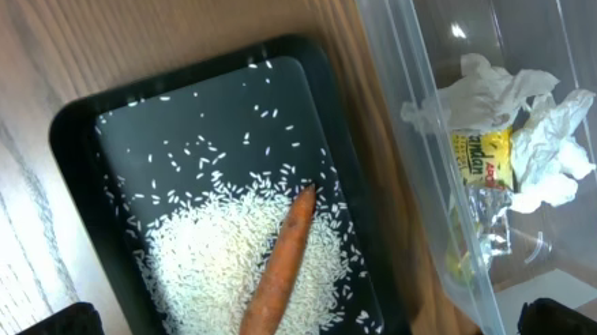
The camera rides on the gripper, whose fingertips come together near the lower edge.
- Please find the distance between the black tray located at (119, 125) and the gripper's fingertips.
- around 26.8 cm
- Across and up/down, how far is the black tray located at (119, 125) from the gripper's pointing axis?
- left 13.6 cm; down 4.0 cm
